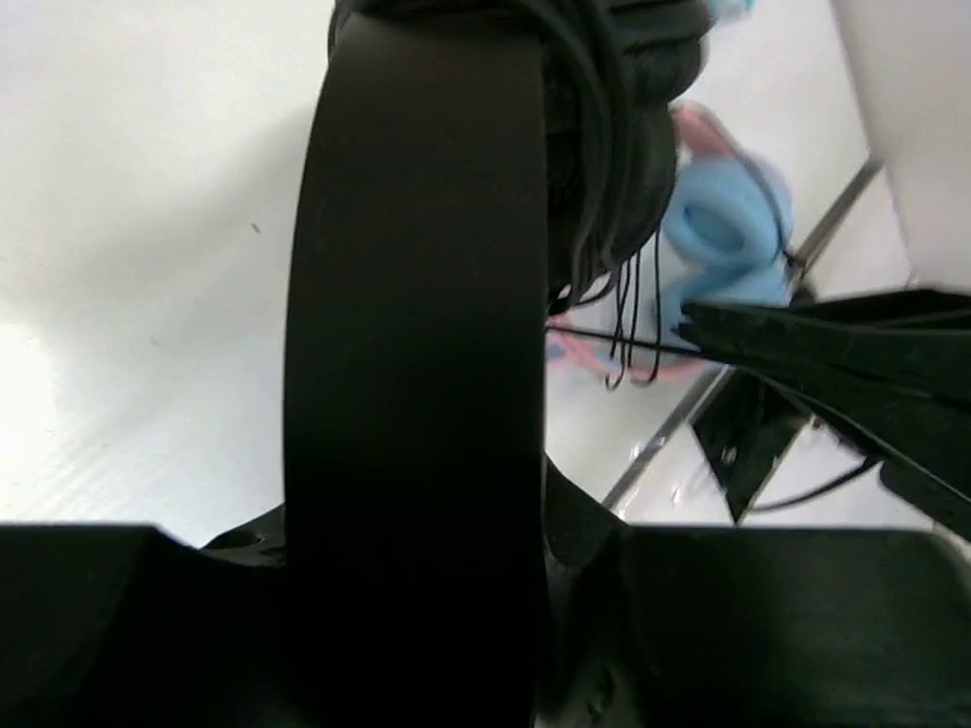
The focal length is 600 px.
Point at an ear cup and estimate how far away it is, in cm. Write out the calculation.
Position in the image: (719, 223)
Edges: (712, 265), (747, 168)
Apparent span = sqrt((747 - 712)^2 + (265 - 168)^2) = 103 px
Real span ≈ 7.1 cm
Distance = focal length * real span / apparent span = 600 * 7.1 / 103 = 41.4 cm
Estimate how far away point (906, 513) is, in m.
0.72
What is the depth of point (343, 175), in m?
0.06
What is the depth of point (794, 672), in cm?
3.0
